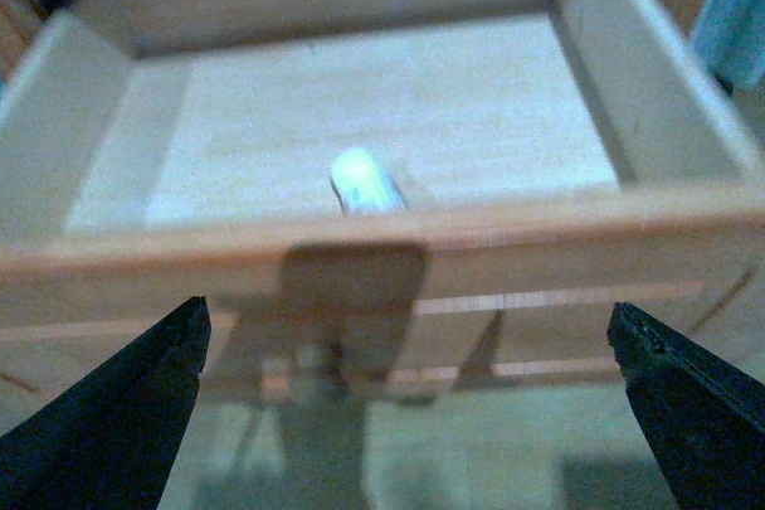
(1) Find: distance between gripper tips and the drawer at (x=576, y=170). In inches, please. Roughly is fine.
Solution: The drawer at (x=576, y=170) sits 10 inches from the gripper's fingertips.
